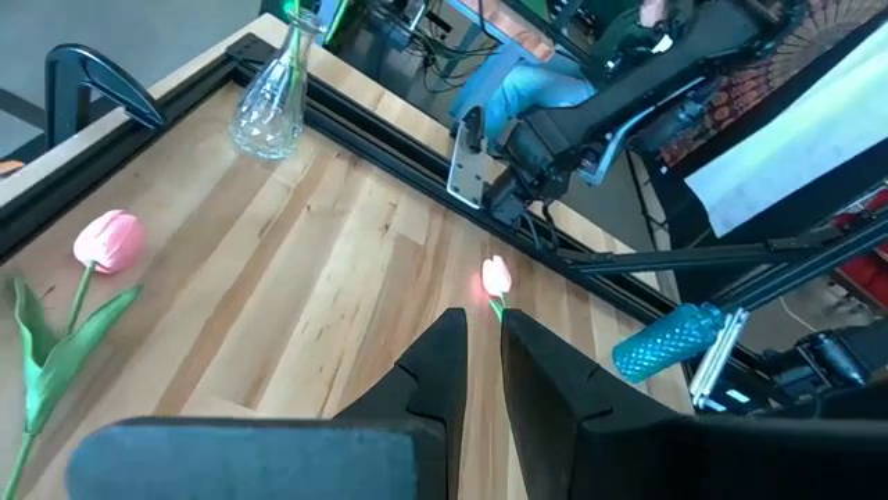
Input: If this photo were printed as a transparency, would the stem at x=90, y=268 appear on the right or left when viewed face-up?
Output: left
Input: Gust hitting the green leaf at x=47, y=382 on its outward-facing side: would it move right or left in the photo?
Output: right
Input: Which way, right or left, should you tell someone standing in front of the camera and facing it to turn so the stem at x=90, y=268 is straight ahead?
Output: right
Input: Compared with the spot now at the image centre, does the green leaf at x=47, y=382 slip out of the picture later or earlier when the camera turns right?
Output: earlier
Input: Suppose the picture is drawn on a screen starting at its bottom row. Which shows up first, the green leaf at x=47, y=382 or the stem at x=90, y=268?
Output: the green leaf
Input: Would a line sliding down from the top of the photo reach the stem at x=90, y=268 before the green leaf at x=47, y=382?
Output: yes
